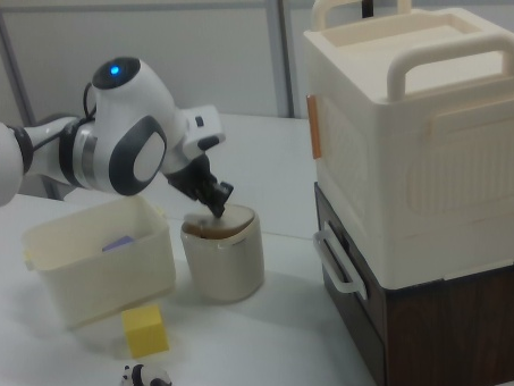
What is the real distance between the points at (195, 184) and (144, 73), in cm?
21.8
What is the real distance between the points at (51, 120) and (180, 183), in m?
0.215
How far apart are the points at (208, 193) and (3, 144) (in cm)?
44.0
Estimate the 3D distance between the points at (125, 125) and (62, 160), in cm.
10.5
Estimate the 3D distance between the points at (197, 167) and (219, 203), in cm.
9.5
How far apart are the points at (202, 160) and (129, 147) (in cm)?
18.5
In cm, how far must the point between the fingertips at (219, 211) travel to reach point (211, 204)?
5.0
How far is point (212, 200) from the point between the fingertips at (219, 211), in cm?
5.2
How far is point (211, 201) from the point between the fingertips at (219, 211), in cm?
5.8
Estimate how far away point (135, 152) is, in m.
0.912
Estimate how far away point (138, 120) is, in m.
0.924
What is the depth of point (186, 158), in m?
1.033
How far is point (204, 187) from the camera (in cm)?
111.7
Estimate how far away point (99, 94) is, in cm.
91.3
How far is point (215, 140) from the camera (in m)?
1.027
